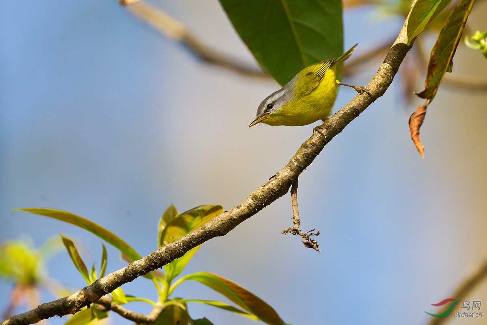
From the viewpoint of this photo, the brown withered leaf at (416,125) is 36 centimeters away.
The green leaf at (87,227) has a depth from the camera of 38 centimeters.
